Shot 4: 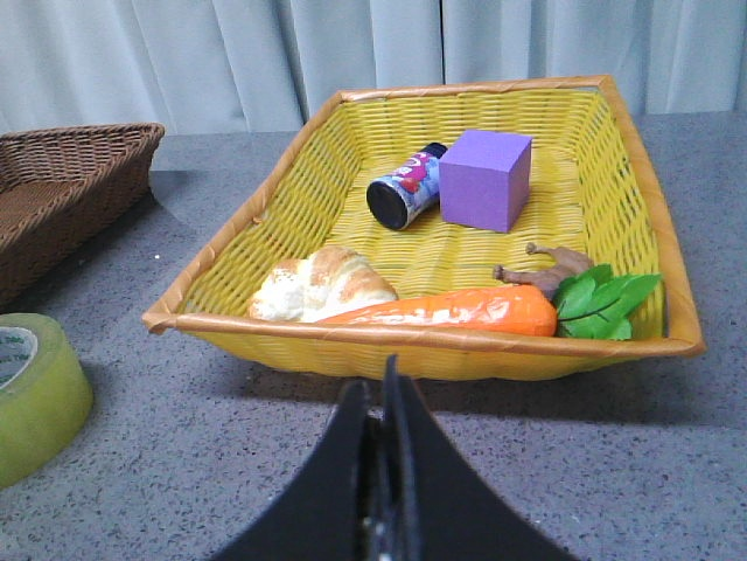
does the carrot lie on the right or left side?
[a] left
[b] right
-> [b]
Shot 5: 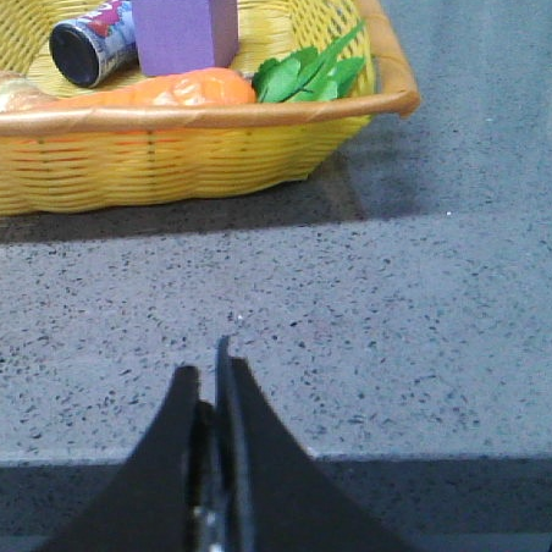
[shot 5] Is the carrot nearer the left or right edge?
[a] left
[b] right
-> [a]
